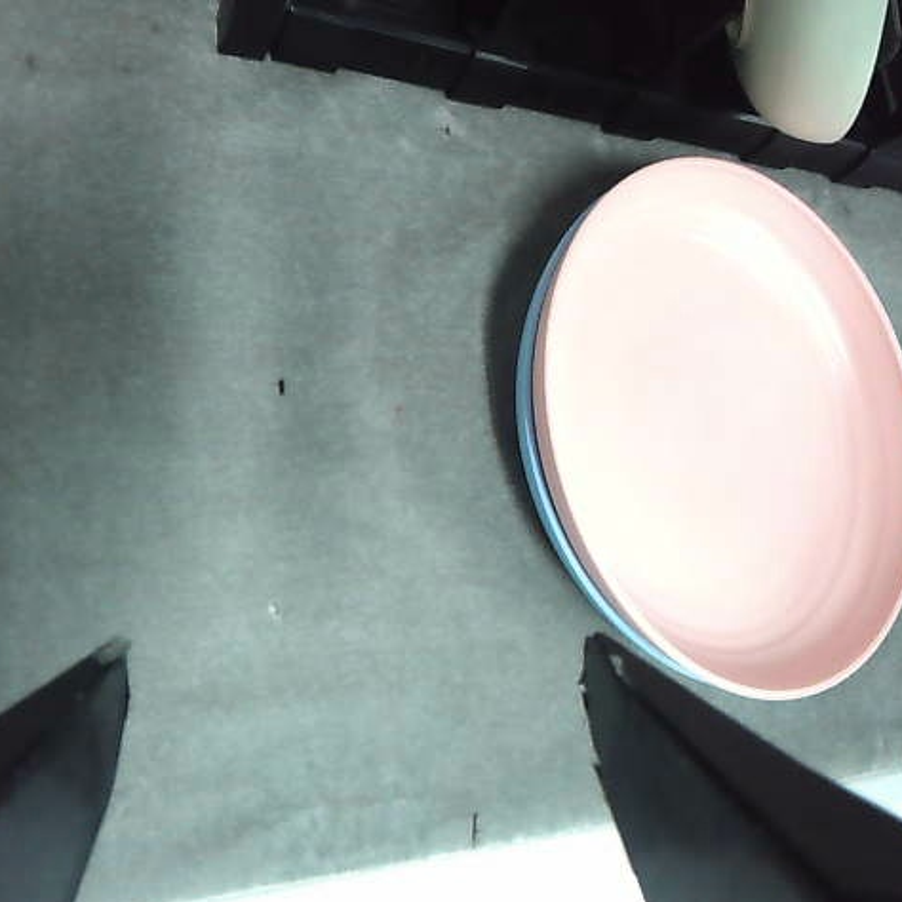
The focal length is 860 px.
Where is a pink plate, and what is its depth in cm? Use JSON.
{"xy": [727, 427], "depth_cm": 35.2}
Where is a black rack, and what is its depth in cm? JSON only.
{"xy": [638, 67], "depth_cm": 34.1}
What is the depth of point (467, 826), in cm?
28.7
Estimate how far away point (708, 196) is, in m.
0.345
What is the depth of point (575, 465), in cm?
31.4
